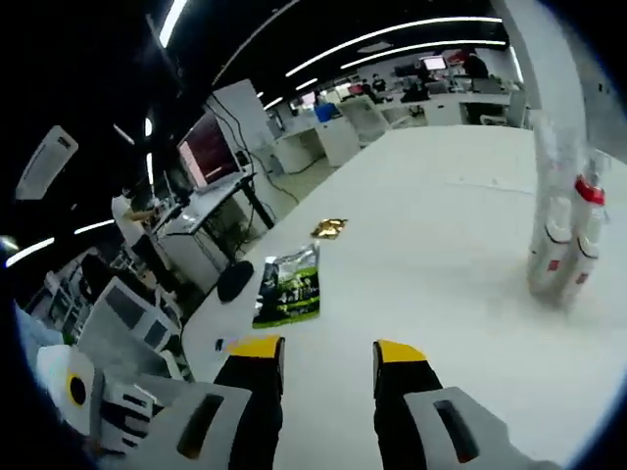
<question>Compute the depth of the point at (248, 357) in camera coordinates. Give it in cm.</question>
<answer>7.8cm</answer>
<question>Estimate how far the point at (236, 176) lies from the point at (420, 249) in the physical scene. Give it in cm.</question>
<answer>53.2cm</answer>
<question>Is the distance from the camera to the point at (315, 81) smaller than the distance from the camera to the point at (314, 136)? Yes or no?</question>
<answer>no</answer>
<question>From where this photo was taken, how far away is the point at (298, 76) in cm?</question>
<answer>406.8cm</answer>
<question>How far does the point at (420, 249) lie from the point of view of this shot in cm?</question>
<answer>27.4cm</answer>
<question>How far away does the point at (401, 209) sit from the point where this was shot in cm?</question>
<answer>36.2cm</answer>
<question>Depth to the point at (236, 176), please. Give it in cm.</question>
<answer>55.1cm</answer>
